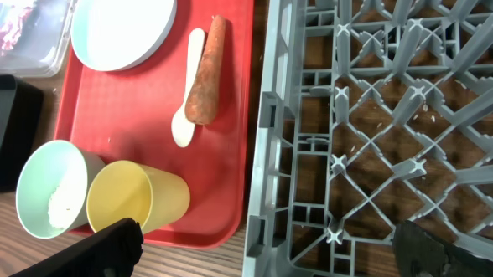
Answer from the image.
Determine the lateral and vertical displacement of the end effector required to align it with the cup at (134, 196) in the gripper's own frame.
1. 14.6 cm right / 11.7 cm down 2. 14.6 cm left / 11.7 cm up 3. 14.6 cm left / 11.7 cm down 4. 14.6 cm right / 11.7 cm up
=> 3.
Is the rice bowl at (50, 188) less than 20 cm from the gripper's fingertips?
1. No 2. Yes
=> 1.
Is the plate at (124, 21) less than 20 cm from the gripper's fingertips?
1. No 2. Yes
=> 1.
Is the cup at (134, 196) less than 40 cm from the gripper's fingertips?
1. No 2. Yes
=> 2.
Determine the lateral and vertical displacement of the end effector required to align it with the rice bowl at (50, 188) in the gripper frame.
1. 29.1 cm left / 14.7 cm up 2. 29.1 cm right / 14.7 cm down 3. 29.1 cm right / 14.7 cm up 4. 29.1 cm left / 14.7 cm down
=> 4.
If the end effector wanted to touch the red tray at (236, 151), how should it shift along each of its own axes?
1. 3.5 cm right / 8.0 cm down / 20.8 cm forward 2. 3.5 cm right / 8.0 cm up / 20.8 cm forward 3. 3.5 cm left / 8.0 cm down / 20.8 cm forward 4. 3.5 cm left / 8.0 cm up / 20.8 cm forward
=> 3.
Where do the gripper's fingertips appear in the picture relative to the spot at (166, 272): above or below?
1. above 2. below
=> 1.
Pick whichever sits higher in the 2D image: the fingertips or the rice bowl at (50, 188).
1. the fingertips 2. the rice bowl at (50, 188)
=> 2.
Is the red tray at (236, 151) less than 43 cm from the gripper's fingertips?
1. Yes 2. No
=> 1.
